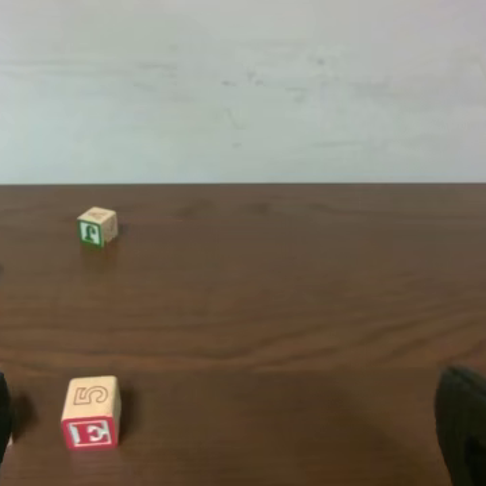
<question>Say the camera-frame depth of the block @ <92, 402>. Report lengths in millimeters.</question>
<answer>261 millimeters.</answer>
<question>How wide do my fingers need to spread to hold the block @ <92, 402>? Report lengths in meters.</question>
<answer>0.033 meters.</answer>
